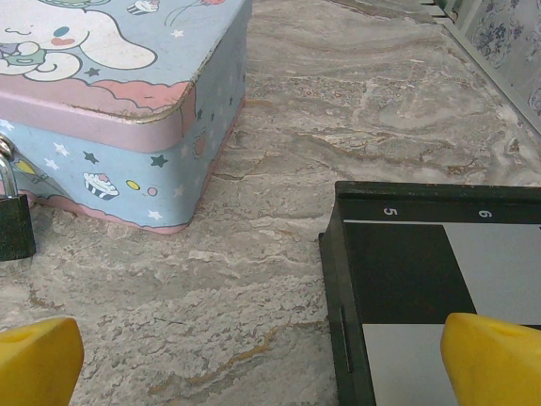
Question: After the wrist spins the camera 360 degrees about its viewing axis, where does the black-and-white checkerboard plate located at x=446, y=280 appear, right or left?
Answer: right

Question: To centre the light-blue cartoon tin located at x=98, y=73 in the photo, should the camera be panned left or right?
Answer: left

